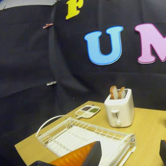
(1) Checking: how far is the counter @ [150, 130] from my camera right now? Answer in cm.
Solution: About 43.3 centimeters.
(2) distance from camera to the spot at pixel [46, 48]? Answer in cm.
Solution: About 113.3 centimeters.
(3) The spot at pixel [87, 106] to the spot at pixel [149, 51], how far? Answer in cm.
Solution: About 61.1 centimeters.
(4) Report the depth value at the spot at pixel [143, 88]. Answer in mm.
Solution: About 679 millimeters.
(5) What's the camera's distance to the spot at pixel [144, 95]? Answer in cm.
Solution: About 68.9 centimeters.
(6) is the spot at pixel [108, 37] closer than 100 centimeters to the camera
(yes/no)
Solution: Yes.
